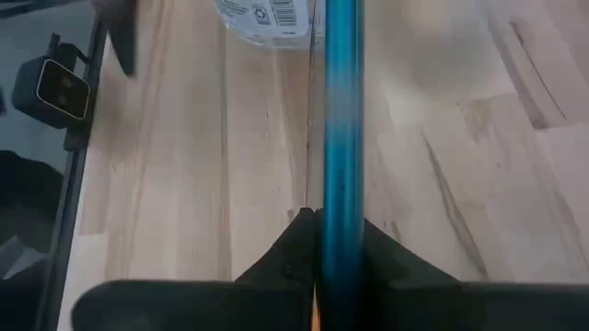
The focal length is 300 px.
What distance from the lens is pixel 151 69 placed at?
0.955 ft

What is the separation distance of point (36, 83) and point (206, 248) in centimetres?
19.2

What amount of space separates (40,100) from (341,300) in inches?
11.31

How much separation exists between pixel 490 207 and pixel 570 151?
0.064m

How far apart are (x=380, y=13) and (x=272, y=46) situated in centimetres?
9.9

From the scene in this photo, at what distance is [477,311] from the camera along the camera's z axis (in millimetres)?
35

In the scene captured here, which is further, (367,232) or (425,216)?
(425,216)

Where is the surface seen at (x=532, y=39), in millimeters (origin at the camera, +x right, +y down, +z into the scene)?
(178, -96, 222)

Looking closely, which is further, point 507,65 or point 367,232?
point 507,65

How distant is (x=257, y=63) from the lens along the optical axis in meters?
0.267

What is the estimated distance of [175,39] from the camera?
0.299 meters

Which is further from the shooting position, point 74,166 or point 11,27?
point 11,27

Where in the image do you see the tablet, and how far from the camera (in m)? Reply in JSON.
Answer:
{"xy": [342, 138], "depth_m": 0.066}

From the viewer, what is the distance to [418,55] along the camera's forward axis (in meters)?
0.237

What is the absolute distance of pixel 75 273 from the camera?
22.9 cm

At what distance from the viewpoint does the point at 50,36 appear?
1.118ft

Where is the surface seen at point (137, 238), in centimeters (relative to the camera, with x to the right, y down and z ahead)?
(-12.4, 5.5, 23.0)

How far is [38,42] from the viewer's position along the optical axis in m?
0.341
